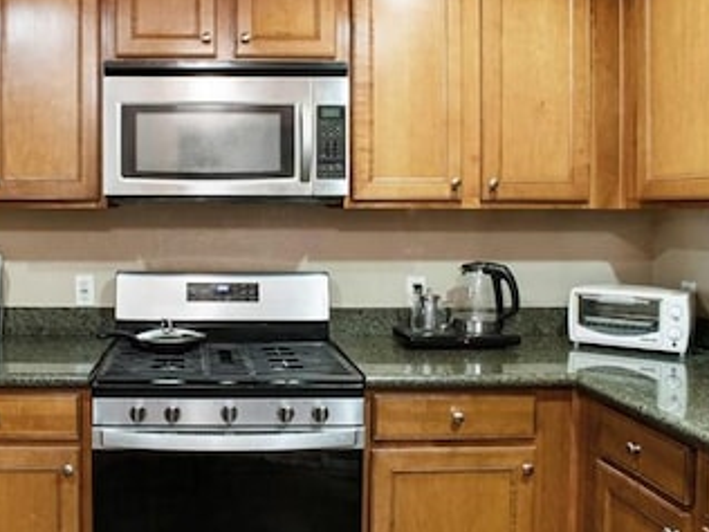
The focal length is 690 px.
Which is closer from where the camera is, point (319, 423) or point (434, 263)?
point (319, 423)

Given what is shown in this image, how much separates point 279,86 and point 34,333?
1270mm

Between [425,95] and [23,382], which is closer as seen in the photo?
[23,382]

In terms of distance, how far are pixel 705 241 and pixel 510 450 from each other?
3.59 feet

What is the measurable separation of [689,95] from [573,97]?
1.22 ft

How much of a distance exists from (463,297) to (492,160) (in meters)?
0.52

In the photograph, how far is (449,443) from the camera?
2153 millimetres

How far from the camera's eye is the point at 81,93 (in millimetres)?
2127

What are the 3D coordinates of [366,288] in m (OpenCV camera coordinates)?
(0.03, 0.08, 2.71)

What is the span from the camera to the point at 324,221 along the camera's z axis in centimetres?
266

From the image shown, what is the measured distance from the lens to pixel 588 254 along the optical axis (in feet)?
9.50

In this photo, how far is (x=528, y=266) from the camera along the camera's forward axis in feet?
9.32

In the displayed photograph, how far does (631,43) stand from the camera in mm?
2474

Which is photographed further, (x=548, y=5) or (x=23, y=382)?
(x=548, y=5)

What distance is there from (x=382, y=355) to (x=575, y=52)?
123cm

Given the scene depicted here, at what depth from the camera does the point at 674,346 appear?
2460 mm

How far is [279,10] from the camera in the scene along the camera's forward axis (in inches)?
88.0

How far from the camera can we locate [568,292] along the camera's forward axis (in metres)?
2.86

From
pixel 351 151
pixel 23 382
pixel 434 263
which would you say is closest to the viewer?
pixel 23 382

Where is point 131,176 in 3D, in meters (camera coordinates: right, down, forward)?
(-0.72, -0.29, 2.14)

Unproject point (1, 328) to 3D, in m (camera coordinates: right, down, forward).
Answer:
(-1.30, 0.24, 2.40)

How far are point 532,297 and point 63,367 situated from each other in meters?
1.77

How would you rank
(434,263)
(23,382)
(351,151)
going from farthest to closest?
(434,263) > (351,151) > (23,382)
